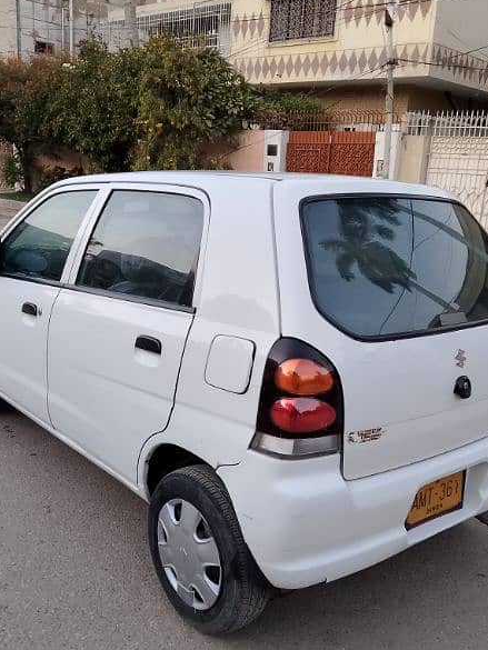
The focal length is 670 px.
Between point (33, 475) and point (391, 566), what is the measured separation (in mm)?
2016

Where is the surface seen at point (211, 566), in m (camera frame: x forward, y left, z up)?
(2.40, 0.12, -0.87)

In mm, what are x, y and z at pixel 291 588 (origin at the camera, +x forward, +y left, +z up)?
(2207, -159, -878)

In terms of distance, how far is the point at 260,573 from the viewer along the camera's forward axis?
230cm

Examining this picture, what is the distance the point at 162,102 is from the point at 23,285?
13.7m

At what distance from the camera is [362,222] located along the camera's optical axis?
8.33 feet

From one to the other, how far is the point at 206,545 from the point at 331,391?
0.76 m

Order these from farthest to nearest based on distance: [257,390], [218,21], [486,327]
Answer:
1. [218,21]
2. [486,327]
3. [257,390]

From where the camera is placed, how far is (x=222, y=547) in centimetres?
231

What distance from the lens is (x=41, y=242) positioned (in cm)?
361

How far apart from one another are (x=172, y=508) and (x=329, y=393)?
32.5 inches

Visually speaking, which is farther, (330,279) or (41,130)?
(41,130)

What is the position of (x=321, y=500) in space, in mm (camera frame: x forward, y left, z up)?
(2130, -249, -563)

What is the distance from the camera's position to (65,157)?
2217 centimetres

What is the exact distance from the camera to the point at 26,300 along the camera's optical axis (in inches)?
137

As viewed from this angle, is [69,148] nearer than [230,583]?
No

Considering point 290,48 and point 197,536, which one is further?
point 290,48

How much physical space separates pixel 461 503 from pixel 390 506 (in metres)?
0.50

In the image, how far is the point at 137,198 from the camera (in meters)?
2.99

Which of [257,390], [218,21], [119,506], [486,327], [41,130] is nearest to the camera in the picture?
[257,390]

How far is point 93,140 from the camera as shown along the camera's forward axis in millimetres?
18021

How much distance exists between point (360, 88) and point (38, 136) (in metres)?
10.4

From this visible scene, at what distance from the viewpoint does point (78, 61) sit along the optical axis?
18.5 meters
